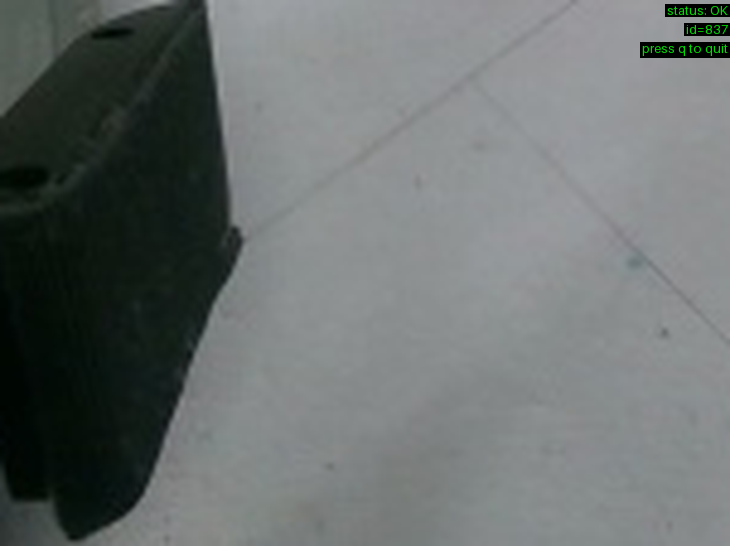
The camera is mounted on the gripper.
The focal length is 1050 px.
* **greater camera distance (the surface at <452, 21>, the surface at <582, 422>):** The surface at <452, 21>.
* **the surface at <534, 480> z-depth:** 14.9 centimetres.
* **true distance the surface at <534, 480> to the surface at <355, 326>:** 3.6 centimetres.
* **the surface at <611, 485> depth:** 14.7 centimetres.
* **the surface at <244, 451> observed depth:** 15.9 centimetres.
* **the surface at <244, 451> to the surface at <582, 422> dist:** 4.9 centimetres.
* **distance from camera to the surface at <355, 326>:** 16.3 centimetres.
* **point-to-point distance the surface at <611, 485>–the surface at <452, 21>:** 8.3 centimetres.
